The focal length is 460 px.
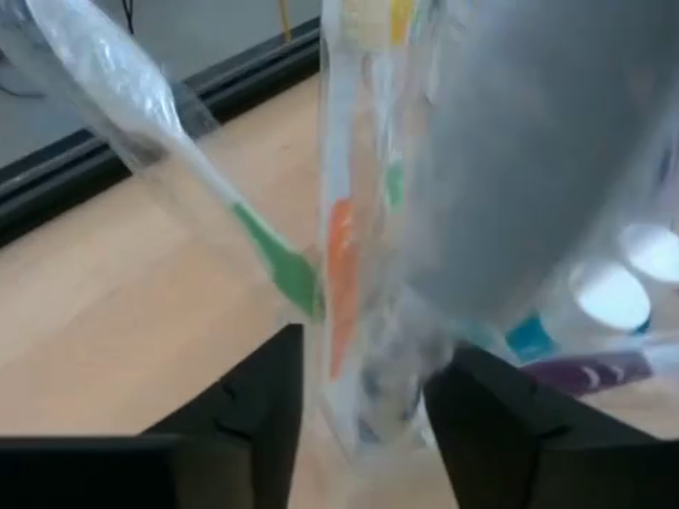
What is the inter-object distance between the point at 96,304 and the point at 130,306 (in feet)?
0.055

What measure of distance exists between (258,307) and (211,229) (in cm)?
5.6

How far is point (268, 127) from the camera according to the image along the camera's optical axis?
0.993 feet

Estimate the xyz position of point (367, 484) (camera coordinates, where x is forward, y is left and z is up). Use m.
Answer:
(0.182, -0.011, -0.092)

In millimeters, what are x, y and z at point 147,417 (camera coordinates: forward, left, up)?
(190, 82, -70)

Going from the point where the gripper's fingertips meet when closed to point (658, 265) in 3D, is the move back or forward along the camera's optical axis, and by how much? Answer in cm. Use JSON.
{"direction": "forward", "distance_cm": 2.9}

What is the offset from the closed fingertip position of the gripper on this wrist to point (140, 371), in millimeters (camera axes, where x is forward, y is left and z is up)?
(91, 94, -32)

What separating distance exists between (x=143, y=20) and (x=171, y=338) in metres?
2.160

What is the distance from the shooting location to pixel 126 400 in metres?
0.193

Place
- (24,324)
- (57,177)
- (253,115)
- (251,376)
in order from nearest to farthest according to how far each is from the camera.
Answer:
(251,376) → (24,324) → (57,177) → (253,115)

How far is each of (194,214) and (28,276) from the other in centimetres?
8.9

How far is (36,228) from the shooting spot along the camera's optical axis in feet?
0.786

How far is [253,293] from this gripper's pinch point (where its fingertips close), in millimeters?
128

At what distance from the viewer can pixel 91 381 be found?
19.6 cm

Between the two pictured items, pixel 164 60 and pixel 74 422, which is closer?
pixel 74 422

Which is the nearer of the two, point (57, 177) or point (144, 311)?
point (144, 311)

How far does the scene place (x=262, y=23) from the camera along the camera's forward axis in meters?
1.987

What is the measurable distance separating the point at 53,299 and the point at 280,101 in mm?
193

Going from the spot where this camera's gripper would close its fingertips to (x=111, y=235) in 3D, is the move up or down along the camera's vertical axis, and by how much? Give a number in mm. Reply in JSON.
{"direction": "up", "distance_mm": 31}

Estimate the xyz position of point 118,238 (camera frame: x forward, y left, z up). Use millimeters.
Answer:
(241, 120, 9)

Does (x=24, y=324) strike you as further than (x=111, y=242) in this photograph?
No

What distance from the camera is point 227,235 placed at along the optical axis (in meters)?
0.248

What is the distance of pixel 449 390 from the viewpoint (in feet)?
0.284

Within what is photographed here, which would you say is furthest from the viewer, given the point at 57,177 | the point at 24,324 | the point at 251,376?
the point at 57,177

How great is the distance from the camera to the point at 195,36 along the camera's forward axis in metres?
1.892

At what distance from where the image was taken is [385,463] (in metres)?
0.187
